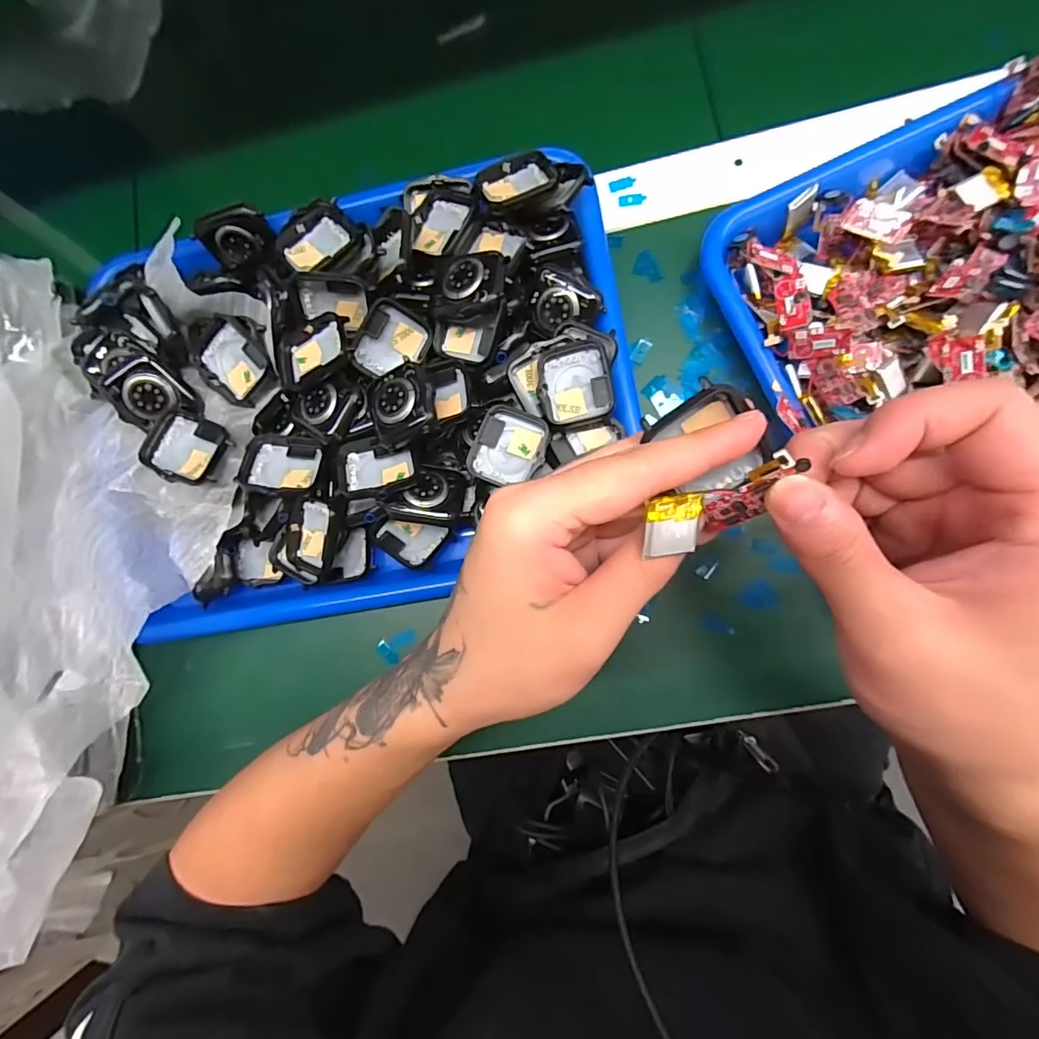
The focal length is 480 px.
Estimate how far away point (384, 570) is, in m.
0.254
